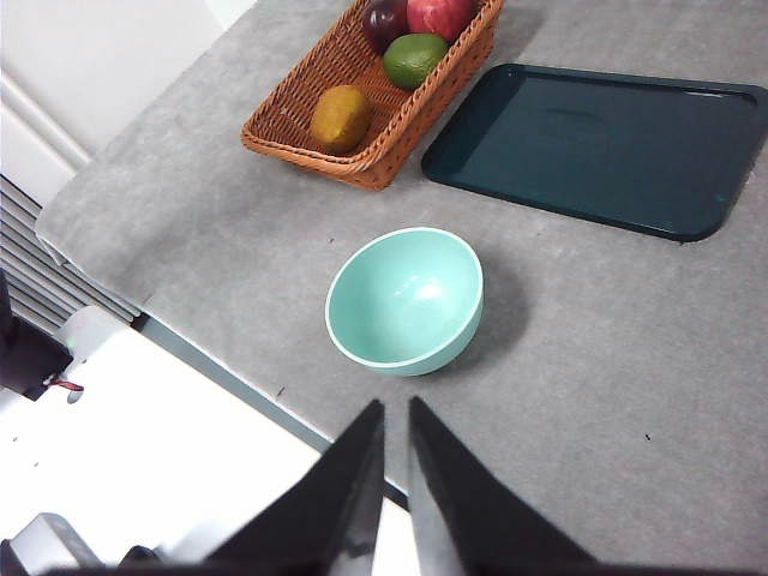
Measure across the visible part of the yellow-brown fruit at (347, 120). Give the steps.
Actual size: about 5.9 cm
Edges: (313, 114), (368, 125)
Apparent size = sqrt((368 - 313)^2 + (125 - 114)^2) = 56 px
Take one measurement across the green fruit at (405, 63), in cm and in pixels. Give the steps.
Actual size: about 6.3 cm
Edges: (390, 81), (432, 33)
Apparent size = sqrt((432 - 390)^2 + (81 - 33)^2) = 64 px
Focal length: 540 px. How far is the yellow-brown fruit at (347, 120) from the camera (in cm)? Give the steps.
Distance = focal length * actual size / apparent size = 540 * 5.9 / 56 = 56.9 cm
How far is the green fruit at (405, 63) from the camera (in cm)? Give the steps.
Distance = focal length * actual size / apparent size = 540 * 6.3 / 64 = 53.2 cm
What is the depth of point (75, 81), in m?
1.317
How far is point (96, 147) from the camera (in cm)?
141.3
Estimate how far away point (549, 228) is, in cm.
44.5
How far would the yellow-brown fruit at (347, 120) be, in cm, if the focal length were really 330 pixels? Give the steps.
Distance = focal length * actual size / apparent size = 330 * 5.9 / 56 = 34.8 cm
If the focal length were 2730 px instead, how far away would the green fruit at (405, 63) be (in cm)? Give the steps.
Distance = focal length * actual size / apparent size = 2730 * 6.3 / 64 = 268.7 cm
